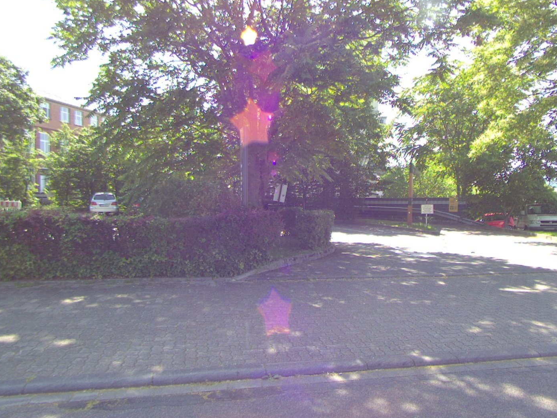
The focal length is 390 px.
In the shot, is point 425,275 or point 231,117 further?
point 231,117

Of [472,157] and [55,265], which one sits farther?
[472,157]

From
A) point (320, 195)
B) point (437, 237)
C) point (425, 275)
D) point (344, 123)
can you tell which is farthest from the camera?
point (320, 195)

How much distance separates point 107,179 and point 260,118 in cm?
2220

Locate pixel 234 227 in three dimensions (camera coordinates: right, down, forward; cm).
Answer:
(-79, 33, 700)

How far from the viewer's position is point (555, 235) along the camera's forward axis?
15.2 metres

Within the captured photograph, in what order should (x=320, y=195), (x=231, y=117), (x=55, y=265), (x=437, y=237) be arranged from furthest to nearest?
(x=320, y=195) → (x=437, y=237) → (x=231, y=117) → (x=55, y=265)

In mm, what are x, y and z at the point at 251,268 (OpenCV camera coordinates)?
(-500, 1069, 7399)

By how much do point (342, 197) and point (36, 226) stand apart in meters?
19.9

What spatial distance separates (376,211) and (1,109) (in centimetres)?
2275

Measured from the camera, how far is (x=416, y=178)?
31.3 meters

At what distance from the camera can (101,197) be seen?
25.7 meters

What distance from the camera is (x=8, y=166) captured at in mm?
30856

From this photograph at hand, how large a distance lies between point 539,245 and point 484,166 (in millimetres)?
8257

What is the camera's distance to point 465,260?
30.2 ft

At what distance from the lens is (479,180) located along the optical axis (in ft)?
82.3

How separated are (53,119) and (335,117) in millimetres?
53978

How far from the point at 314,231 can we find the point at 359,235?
20.2 feet

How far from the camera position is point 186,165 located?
486 inches

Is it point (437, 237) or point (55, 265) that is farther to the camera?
point (437, 237)

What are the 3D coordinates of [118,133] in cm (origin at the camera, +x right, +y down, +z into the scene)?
(-424, -192, 1038)

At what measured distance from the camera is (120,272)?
657 centimetres

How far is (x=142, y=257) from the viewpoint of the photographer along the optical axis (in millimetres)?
6636
